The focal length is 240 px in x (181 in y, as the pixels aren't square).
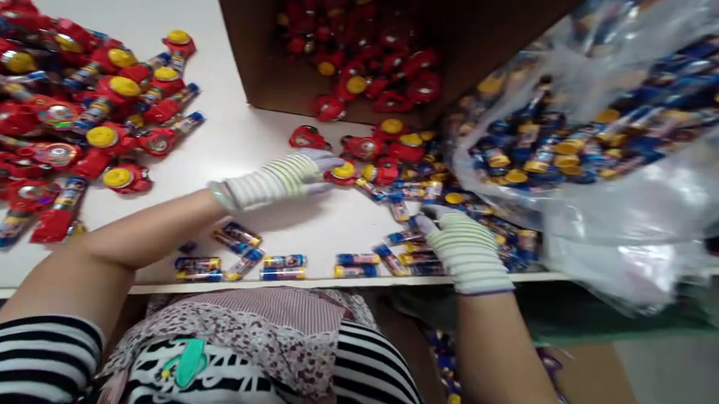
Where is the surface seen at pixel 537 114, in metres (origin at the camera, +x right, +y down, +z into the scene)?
(0.247, -0.173, 0.423)

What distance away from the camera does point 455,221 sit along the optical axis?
1.218 feet

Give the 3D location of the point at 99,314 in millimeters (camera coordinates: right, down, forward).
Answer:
(-237, 141, 179)

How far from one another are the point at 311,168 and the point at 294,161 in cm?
2.7

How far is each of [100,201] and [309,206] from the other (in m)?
0.359

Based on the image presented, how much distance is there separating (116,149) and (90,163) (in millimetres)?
50

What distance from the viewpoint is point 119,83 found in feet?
0.881

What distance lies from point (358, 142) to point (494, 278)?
32.2 cm

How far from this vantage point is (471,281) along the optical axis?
0.336 metres

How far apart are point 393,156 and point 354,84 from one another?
198 mm

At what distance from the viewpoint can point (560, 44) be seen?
0.362 metres

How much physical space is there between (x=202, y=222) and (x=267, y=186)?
3.84 inches

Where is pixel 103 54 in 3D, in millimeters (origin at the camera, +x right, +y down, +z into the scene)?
(-439, -345, 287)

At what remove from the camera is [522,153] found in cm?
43.5

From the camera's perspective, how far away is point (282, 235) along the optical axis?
415 mm

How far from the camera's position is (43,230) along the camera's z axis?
0.229m

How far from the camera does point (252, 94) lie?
404 mm

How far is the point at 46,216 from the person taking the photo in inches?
9.52
